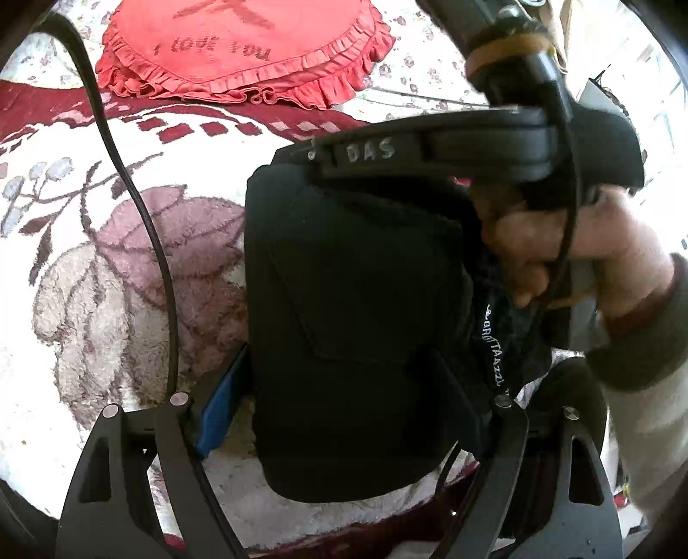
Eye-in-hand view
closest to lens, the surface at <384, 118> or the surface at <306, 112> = The surface at <306, 112>.
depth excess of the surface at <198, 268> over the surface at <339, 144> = 4.5 centimetres.
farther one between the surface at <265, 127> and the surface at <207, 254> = The surface at <265, 127>.
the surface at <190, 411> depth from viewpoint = 6.6 centimetres.
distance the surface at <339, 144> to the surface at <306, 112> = 22.8 centimetres.
